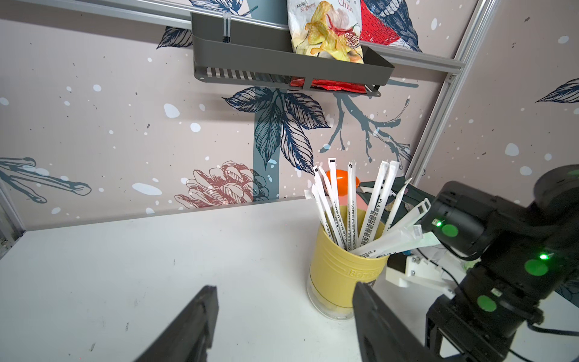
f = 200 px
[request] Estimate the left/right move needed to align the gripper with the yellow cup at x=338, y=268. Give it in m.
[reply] right: 0.078
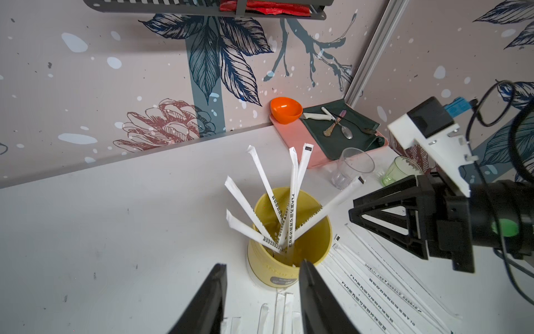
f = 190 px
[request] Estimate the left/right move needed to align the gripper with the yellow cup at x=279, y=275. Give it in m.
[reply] right: 0.021
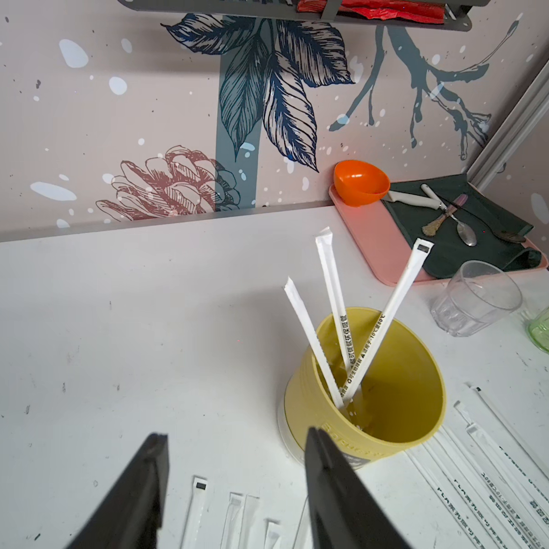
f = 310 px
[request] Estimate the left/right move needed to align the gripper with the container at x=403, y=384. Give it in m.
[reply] right: 0.165
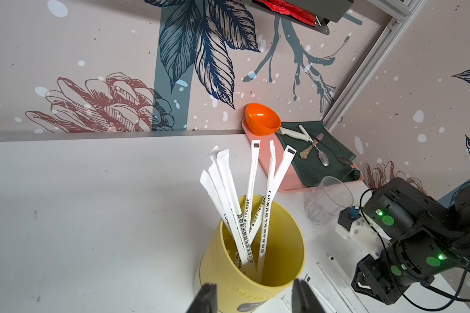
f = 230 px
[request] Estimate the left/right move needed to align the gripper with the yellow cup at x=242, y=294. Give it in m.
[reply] left: 0.015
